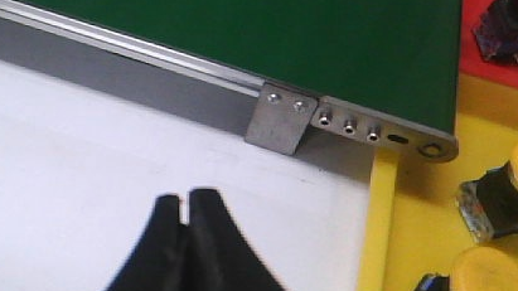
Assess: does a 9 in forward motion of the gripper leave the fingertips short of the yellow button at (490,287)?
No
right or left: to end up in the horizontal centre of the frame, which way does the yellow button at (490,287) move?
Left
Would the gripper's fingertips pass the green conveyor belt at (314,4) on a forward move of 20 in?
Yes
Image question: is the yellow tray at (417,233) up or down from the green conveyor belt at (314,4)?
Down
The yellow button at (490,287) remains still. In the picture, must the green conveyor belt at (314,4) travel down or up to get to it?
Down
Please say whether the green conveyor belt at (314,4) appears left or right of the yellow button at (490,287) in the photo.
Left
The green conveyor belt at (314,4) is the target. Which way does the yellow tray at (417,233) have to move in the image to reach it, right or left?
Left
